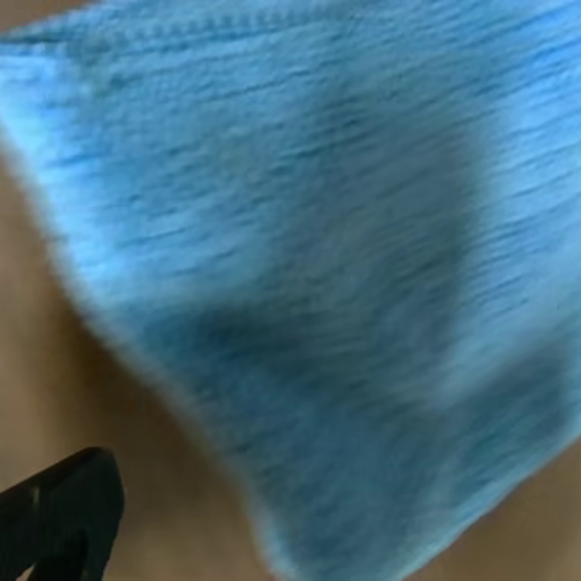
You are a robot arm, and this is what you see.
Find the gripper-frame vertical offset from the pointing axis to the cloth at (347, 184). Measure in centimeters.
Shift 4.5 centimeters up.

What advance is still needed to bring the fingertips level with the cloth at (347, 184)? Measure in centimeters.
Looks like 3.3 centimeters.

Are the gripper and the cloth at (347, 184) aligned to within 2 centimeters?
No

